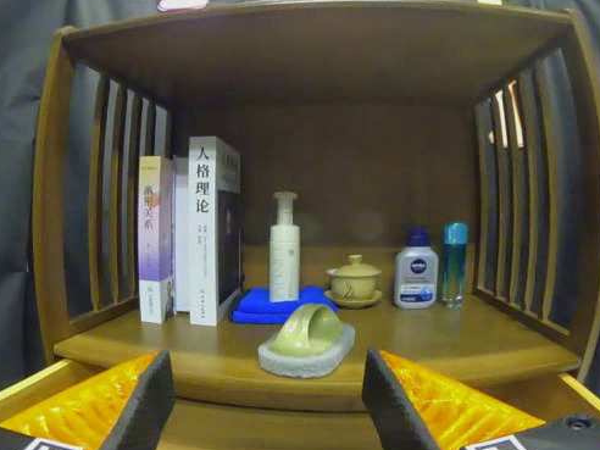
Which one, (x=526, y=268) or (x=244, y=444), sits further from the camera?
(x=526, y=268)

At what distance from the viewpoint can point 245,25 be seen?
1.120ft

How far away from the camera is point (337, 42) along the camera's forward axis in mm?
386

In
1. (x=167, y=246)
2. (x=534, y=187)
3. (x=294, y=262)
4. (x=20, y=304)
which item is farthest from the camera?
(x=20, y=304)

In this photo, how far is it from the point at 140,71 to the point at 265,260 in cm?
38.4

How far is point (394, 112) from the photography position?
0.635 m

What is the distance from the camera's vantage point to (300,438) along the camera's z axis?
1.214 feet

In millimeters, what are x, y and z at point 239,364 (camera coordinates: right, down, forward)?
(-56, 155, 363)

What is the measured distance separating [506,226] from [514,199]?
0.184 feet

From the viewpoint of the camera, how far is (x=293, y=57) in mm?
433

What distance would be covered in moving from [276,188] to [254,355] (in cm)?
34.9

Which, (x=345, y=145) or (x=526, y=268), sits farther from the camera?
(x=345, y=145)

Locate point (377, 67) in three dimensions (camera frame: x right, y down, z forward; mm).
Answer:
(100, -224, 460)

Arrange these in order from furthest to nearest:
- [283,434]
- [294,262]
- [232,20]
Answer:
[294,262]
[283,434]
[232,20]

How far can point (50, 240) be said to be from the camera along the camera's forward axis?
0.342 metres

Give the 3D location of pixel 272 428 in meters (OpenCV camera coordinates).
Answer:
(-0.026, 0.259, 0.388)

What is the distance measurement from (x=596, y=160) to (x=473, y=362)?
0.244 m

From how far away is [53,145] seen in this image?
0.337m

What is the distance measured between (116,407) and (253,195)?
1.869ft

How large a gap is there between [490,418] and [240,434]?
1.187ft

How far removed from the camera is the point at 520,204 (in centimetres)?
47.1

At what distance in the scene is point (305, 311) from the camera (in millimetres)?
367
